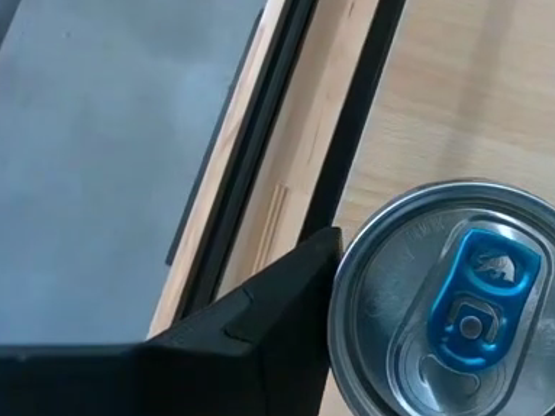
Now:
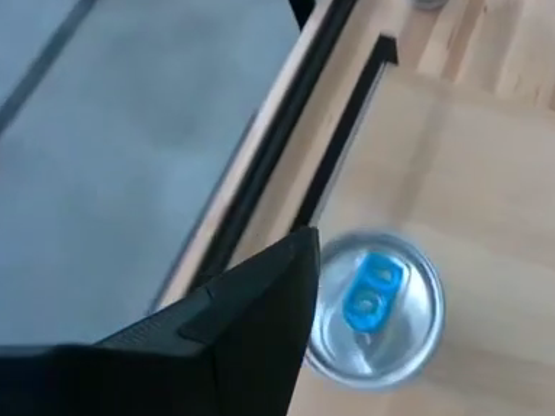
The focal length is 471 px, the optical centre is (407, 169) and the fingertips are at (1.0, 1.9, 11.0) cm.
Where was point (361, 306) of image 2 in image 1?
[461, 330]
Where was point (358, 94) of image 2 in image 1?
out of view
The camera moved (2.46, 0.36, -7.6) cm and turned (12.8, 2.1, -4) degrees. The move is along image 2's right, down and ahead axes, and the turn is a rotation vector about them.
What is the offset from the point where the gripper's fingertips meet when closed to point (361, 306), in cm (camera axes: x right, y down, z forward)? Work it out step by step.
Same point in image 1: (461, 330)
Lens distortion: small
With the camera's turn undone = (461, 330) rotated by (-12.8, -2.1, 4) degrees = (432, 462)
Shift in y = 462 - 306 = 156 px
Pixels from centre = 462 - 169 = 293 px
Depth = (focal length * move down - pixels from centre * move ahead) / shift = (471 * 0.36 - 293 * (-7.6)) / 156 = (169.56 - (-2226.8)) / 156 = 2396.36 / 156 = 15.4 cm
Right of the camera = (x - centre x) * depth / focal length = (361 - 407) * 15.4 / 471 = -1.5 cm
Down from the camera = (y - centre y) * depth / focal length = (306 - 169) * 15.4 / 471 = 4.5 cm
Offset = (right, down, depth) - fingertips = (-1.5, 4.5, 15.4) - (1.0, 1.9, 11.0) = (-2.5, 2.6, 4.4) cm
If I closed now, would that point be between the fingertips? no
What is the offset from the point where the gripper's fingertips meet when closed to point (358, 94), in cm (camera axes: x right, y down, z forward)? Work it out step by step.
Same point in image 1: out of view, so can't triangulate
Depth ~ 35.0 cm
Right of the camera = (x - centre x) * depth / focal length = (358 - 407) * 35.0 / 471 = -3.6 cm
Down from the camera = (y - centre y) * depth / focal length = (94 - 169) * 35.0 / 471 = -5.6 cm
Offset = (right, down, depth) - fingertips = (-3.6, -5.6, 35.0) - (1.0, 1.9, 11.0) = (-4.6, -7.5, 24.0) cm
If I closed now, would that point be between the fingertips? no
